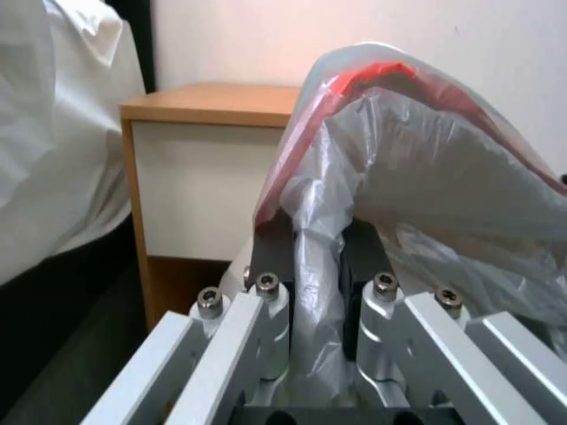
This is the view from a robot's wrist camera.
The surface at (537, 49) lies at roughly 62.5 centimeters from the camera.
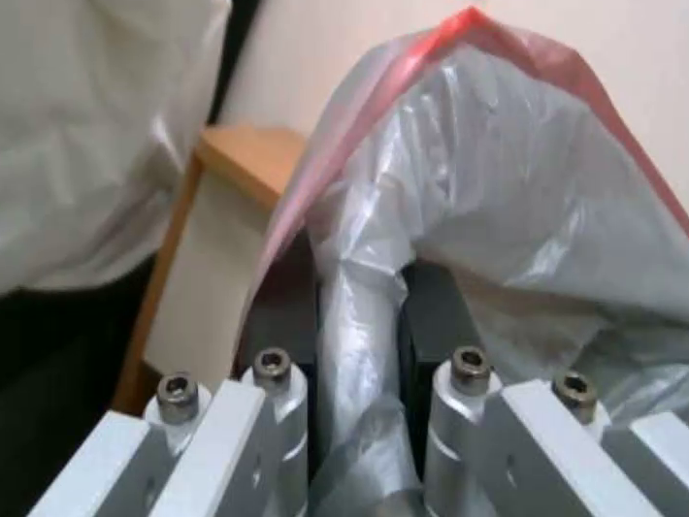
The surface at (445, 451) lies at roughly 9.4 centimeters from the camera.
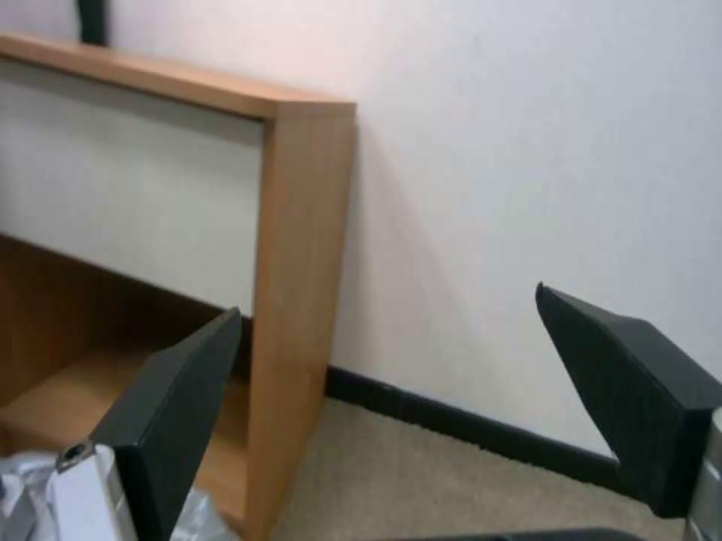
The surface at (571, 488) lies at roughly 72.0 centimeters from the camera.
